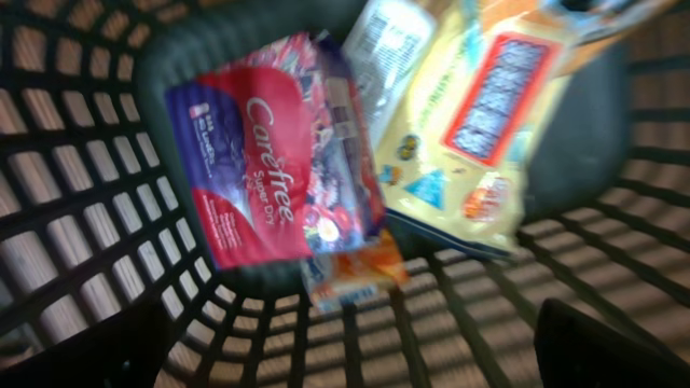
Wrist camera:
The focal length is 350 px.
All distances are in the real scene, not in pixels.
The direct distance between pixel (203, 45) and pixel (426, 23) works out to 16.6 cm.
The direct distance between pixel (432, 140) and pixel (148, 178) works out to 21.0 cm.
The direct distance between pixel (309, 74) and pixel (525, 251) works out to 20.3 cm.
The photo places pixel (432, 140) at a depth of 26.1 cm.
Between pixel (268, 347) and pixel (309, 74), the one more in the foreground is pixel (309, 74).
